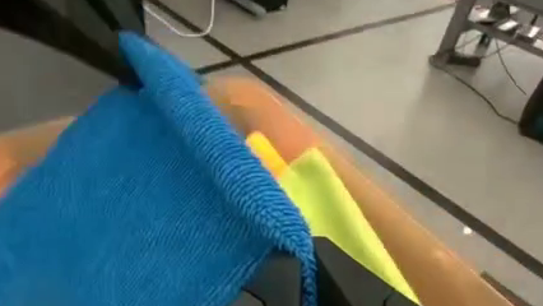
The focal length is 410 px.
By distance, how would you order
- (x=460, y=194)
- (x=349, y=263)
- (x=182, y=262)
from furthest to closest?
1. (x=460, y=194)
2. (x=182, y=262)
3. (x=349, y=263)

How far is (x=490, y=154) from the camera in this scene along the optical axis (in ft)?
6.412

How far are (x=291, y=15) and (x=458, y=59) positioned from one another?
3.520 ft

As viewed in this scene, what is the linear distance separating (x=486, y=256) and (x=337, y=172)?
1467mm

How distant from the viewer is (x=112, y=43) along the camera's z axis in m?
0.169

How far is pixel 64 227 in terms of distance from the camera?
0.155m

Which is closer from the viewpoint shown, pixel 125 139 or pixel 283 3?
pixel 125 139

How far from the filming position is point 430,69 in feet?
8.224

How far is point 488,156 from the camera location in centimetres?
194.4

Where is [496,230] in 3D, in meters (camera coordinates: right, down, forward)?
(0.864, 0.298, 1.582)

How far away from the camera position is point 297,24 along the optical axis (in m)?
2.627

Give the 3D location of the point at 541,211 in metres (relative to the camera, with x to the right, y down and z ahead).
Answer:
(1.117, 0.242, 1.711)

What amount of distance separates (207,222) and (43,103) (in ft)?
0.929

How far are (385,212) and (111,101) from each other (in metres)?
0.157

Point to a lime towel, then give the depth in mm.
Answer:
[332, 202], 246 mm

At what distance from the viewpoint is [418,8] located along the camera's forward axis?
10.424ft

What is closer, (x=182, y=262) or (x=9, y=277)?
(x=182, y=262)

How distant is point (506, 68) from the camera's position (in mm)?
2681
